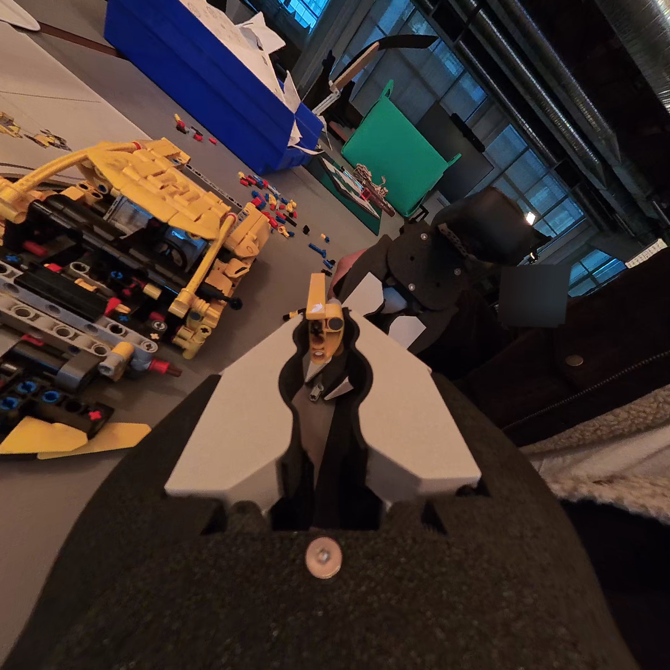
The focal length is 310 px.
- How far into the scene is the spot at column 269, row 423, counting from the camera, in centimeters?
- 7.7 cm.
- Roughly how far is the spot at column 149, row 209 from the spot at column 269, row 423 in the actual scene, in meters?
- 0.141 m.
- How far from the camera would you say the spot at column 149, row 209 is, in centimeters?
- 15.7 cm.
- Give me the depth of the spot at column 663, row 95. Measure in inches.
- 109.3 in.
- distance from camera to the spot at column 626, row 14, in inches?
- 97.6 in.
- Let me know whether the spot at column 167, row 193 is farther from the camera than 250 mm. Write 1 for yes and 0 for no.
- 0
